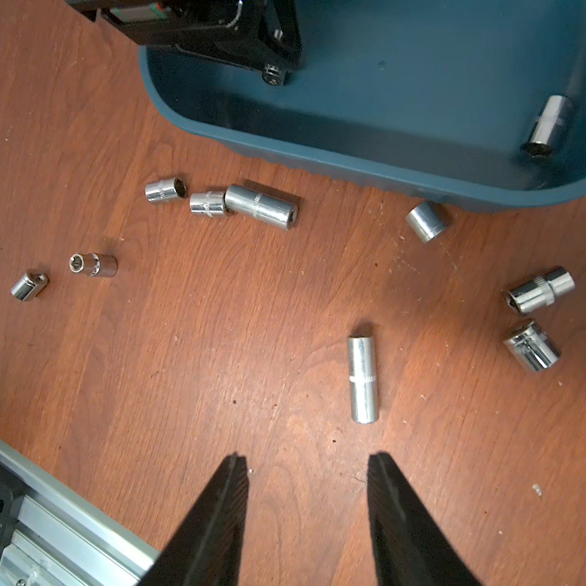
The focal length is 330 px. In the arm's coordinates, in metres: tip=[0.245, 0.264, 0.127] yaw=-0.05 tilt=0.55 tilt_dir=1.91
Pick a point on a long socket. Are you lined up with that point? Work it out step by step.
Long socket: at (362, 378)
Spot straight below the gripper: (355, 389)
Offset right in the image ≈ 0.004 m
Offset up in the image ≈ 0.006 m
Image right, in the arm's axes = (cos(yaw), sin(yaw)) = (cos(-0.05), sin(-0.05)) = (0.999, -0.050)
Image up, in the arm's axes = (-sin(yaw), cos(yaw)) = (0.050, 0.999)
Move = offset right * image right + offset up * image up = 0.004 * (0.999, -0.050) + 0.006 * (0.050, 0.999) = (0.004, 0.006) m
Target = tip + move = (0.245, 0.264) + (0.004, 0.006) = (0.249, 0.270) m
Length of the move = sqrt(0.004^2 + 0.006^2) = 0.007 m
Lined up (within 0.02 m)? 0.007 < 0.02, so yes
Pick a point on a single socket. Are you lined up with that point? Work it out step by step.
Single socket: at (428, 220)
Spot straight below the gripper: (355, 389)
Offset right in the image ≈ 0.041 m
Offset up in the image ≈ 0.092 m
Image right, in the arm's axes = (cos(yaw), sin(yaw)) = (cos(-0.05), sin(-0.05)) = (0.999, -0.050)
Image up, in the arm's axes = (-sin(yaw), cos(yaw)) = (0.050, 0.999)
Move = offset right * image right + offset up * image up = 0.041 * (0.999, -0.050) + 0.092 * (0.050, 0.999) = (0.046, 0.090) m
Target = tip + move = (0.245, 0.264) + (0.046, 0.090) = (0.291, 0.354) m
Length of the move = sqrt(0.046^2 + 0.090^2) = 0.101 m
Lined up (within 0.02 m)? 0.101 >= 0.02, so no
